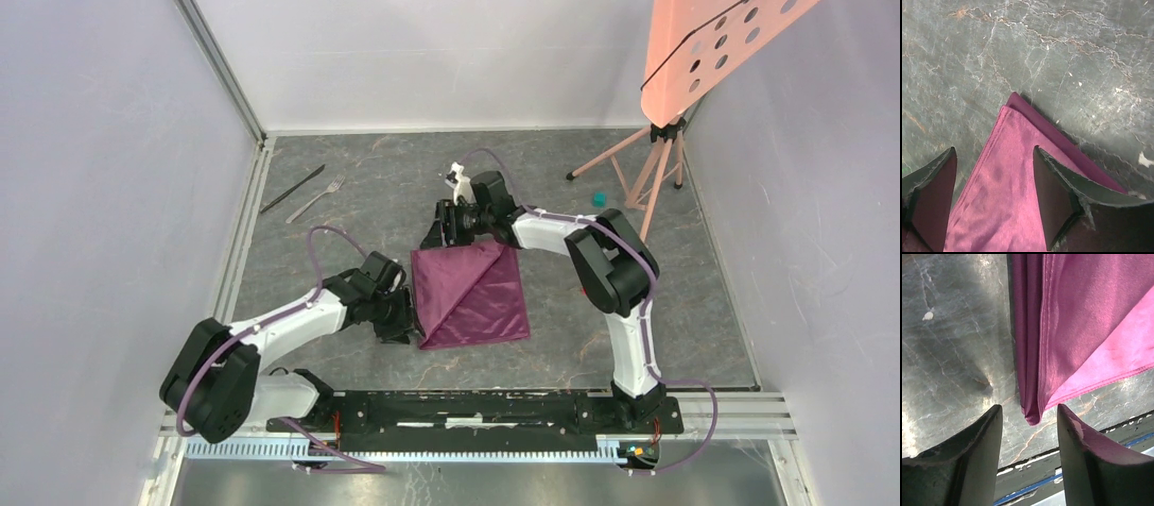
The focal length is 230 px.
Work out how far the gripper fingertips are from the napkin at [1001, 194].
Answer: 8.5 cm
